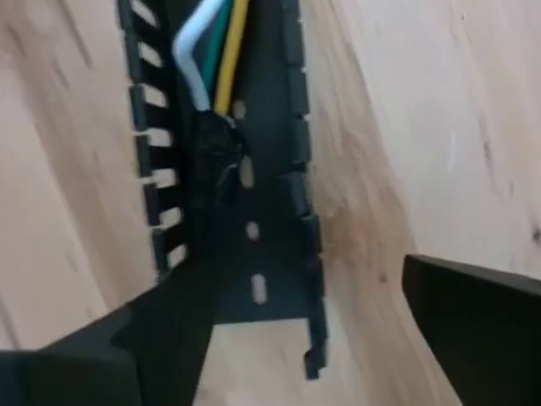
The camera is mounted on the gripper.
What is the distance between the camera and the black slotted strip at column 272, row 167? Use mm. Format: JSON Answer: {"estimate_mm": 151}
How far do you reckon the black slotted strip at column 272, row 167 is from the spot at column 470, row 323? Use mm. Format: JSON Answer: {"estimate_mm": 93}
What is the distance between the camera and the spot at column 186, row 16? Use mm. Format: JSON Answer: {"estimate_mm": 146}
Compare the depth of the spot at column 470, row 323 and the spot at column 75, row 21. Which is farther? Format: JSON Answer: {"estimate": "spot at column 75, row 21"}
